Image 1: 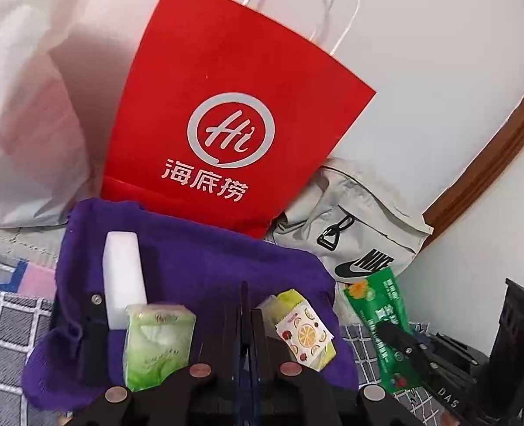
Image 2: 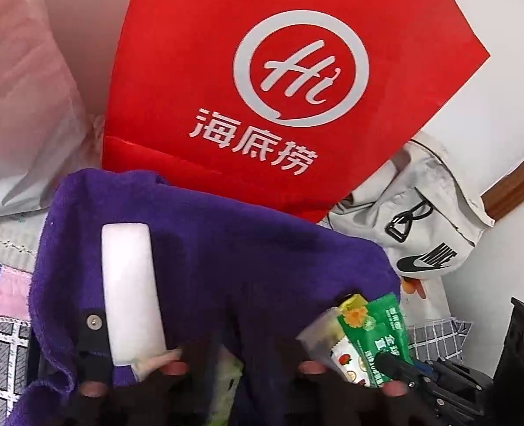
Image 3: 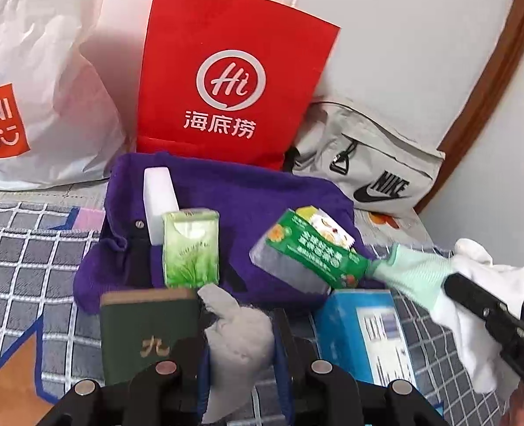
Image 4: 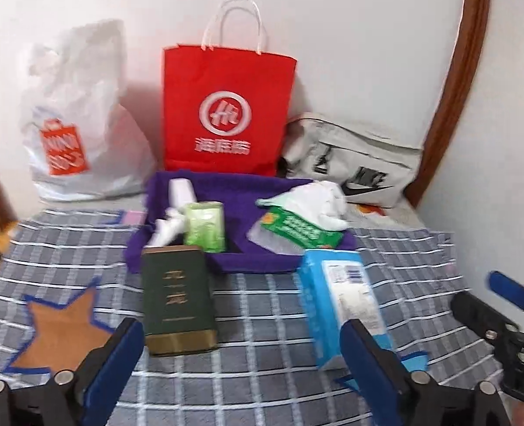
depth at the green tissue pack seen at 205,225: 37.5cm
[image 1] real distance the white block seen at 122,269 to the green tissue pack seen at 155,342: 6.9cm
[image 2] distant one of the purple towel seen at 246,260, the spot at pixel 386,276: the spot at pixel 386,276
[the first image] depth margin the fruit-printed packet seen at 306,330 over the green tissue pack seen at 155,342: 11.3cm
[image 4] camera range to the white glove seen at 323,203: 42.9cm
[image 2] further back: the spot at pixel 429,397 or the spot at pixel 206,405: the spot at pixel 429,397
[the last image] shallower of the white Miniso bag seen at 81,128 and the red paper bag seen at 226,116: the white Miniso bag
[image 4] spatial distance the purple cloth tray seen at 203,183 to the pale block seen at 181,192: 9.4cm
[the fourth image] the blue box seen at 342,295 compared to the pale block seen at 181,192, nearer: the blue box
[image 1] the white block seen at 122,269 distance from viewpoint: 20.0cm
